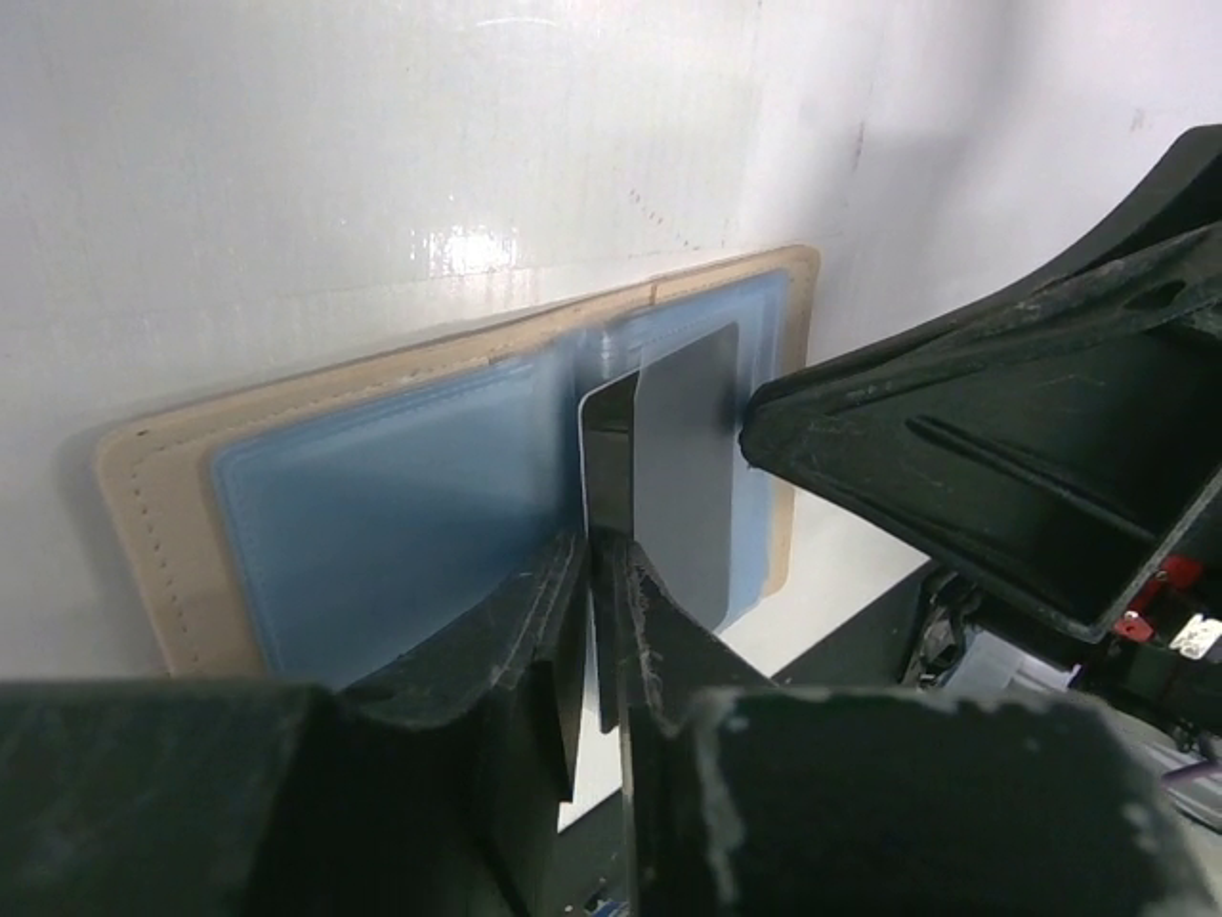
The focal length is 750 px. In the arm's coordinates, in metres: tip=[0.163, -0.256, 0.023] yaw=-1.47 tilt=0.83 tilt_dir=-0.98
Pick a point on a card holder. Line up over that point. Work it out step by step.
Card holder: pixel (382, 497)
Spot straight below the gripper: (596, 547)
Gap right in the picture: about -0.036 m
Gap up in the picture: about 0.022 m
Picture right, in the arm's axes = (cos(yaw), sin(yaw)) = (cos(-1.47), sin(-1.47)) = (0.101, -0.995)
Picture up, in the arm's axes = (-sin(yaw), cos(yaw)) = (0.995, 0.101)
Move = gap right * picture right + gap up * picture up = -0.036 * (0.101, -0.995) + 0.022 * (0.995, 0.101) = (0.018, 0.038) m
New position = tip + move = (0.163, -0.256) + (0.018, 0.038) = (0.181, -0.218) m
Distance to move = sqrt(0.018^2 + 0.038^2) = 0.042 m
Lined up before moving (within 0.02 m)? 0.042 >= 0.02, so no
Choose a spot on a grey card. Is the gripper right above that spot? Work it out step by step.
Grey card: pixel (678, 459)
Spot straight below the gripper: (596, 547)
Gap right in the picture: about 0.033 m
Gap up in the picture: about 0.003 m
Picture right, in the arm's axes = (cos(yaw), sin(yaw)) = (cos(-1.47), sin(-1.47)) = (0.101, -0.995)
Picture up, in the arm's axes = (-sin(yaw), cos(yaw)) = (0.995, 0.101)
Move = gap right * picture right + gap up * picture up = 0.033 * (0.101, -0.995) + 0.003 * (0.995, 0.101) = (0.006, -0.033) m
New position = tip + move = (0.163, -0.256) + (0.006, -0.033) = (0.169, -0.289) m
Distance to move = sqrt(0.006^2 + (-0.033)^2) = 0.034 m
Lined up (within 0.02 m)? 0.034 >= 0.02, so no
